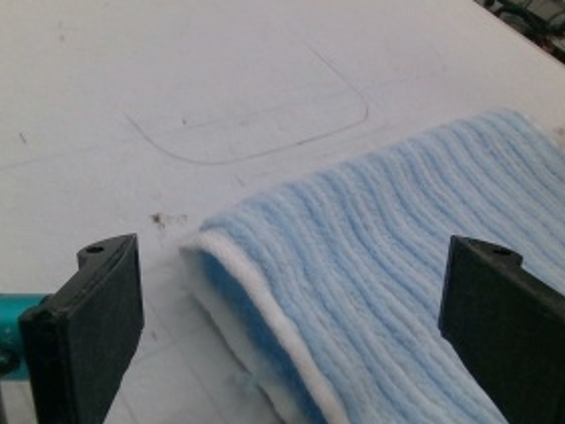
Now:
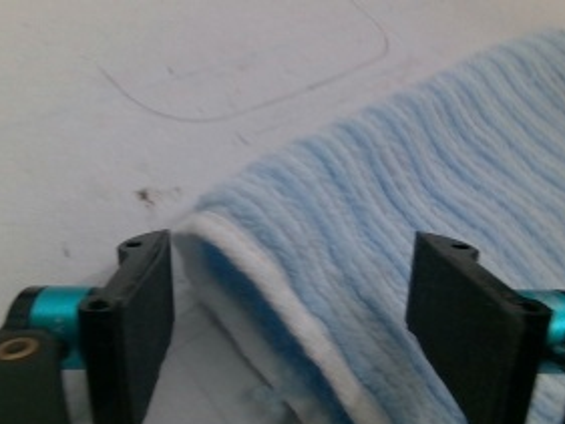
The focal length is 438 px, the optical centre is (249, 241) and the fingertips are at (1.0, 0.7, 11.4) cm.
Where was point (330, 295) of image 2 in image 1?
[301, 303]
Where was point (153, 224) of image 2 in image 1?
[163, 241]
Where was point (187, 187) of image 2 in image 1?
[192, 215]
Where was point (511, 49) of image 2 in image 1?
[471, 123]
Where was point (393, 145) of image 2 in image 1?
[363, 194]
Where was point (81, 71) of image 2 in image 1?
[111, 117]
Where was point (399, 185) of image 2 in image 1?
[366, 226]
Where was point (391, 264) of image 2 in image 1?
[354, 286]
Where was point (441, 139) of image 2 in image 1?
[405, 193]
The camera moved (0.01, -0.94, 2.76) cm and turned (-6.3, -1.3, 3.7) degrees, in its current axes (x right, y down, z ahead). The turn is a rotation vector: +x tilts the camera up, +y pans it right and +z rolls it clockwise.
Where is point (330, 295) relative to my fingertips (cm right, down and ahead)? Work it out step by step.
Same point in image 1: (301, 303)
Lens distortion: small
Without the rotation = (301, 303) rotated by (6.3, 1.3, -3.7) degrees = (313, 251)
Parallax in y = 251 - 295 = -44 px
Pixels from centre = 251 - 241 = 10 px
Depth = (focal length * move down - pixels from centre * move ahead) / parallax = (438 * (-0.94) - 10 * 2.76) / (-44) = (-411.72 - 27.6) / (-44) = -439.32 / (-44) = 10.0 cm
Right of the camera = (x - centre x) * depth / focal length = (330 - 249) * 10.0 / 438 = 1.8 cm
Down from the camera = (y - centre y) * depth / focal length = (295 - 241) * 10.0 / 438 = 1.2 cm
From the fingertips = (right, down, depth) - fingertips = (1.8, 1.2, 10.0) - (1.0, 0.7, 11.4) = (0.8, 0.5, -1.4) cm
Between the fingers? yes
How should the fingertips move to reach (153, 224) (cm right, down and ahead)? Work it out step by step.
Same point in image 1: (163, 241)
Lens distortion: small
Without the rotation = (163, 241) rotated by (6.3, 1.3, -3.7) degrees = (171, 198)
Parallax in y = 198 - 224 = -26 px
Pixels from centre = 198 - 241 = -43 px
Depth = (focal length * move down - pixels from centre * move ahead) / parallax = (438 * (-0.94) - (-43) * 2.76) / (-26) = (-411.72 - (-118.68)) / (-26) = -293.04 / (-26) = 11.3 cm
Right of the camera = (x - centre x) * depth / focal length = (153 - 249) * 11.3 / 438 = -2.5 cm
Down from the camera = (y - centre y) * depth / focal length = (224 - 241) * 11.3 / 438 = -0.4 cm
From the fingertips = (right, down, depth) - fingertips = (-2.5, -0.4, 11.3) - (1.0, 0.7, 11.4) = (-3.5, -1.1, -0.1) cm
Between the fingers? maybe
